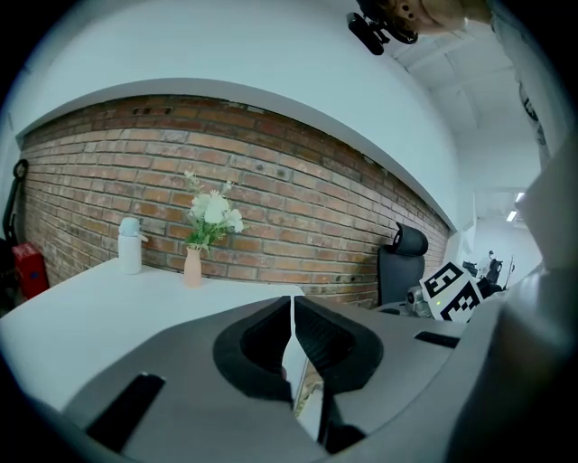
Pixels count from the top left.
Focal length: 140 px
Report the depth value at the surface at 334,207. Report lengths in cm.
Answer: 59.3 centimeters
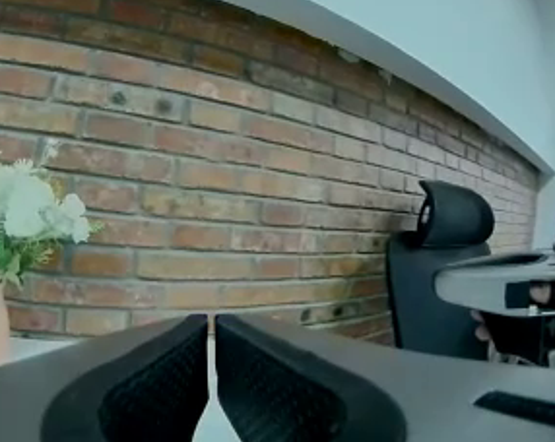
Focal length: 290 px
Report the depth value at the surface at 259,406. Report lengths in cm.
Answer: 8.3 centimeters
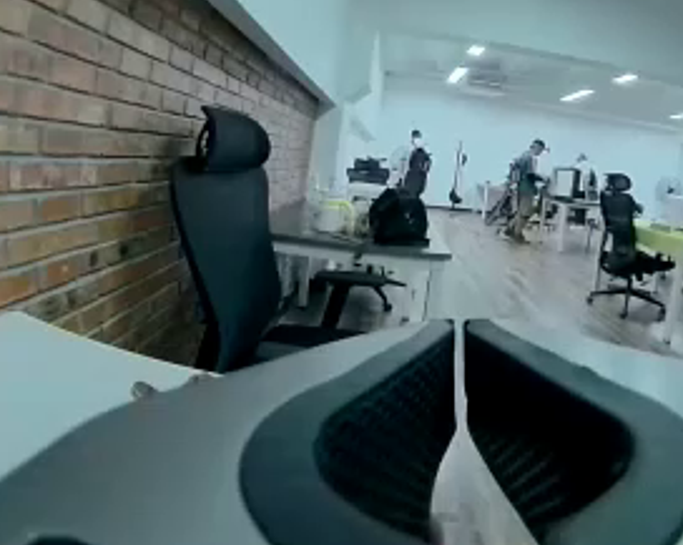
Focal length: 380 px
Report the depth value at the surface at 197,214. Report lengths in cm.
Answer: 93.4 centimeters
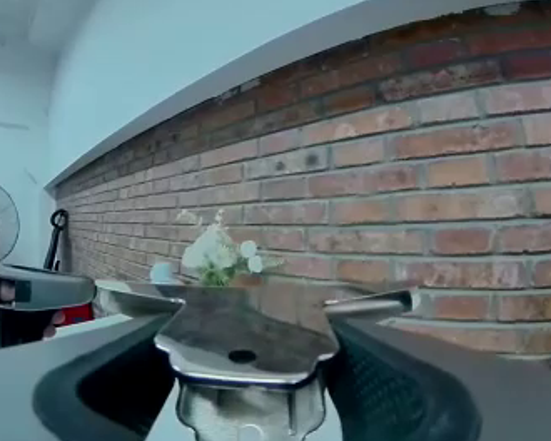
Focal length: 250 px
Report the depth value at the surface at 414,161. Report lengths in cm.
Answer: 42.5 centimeters
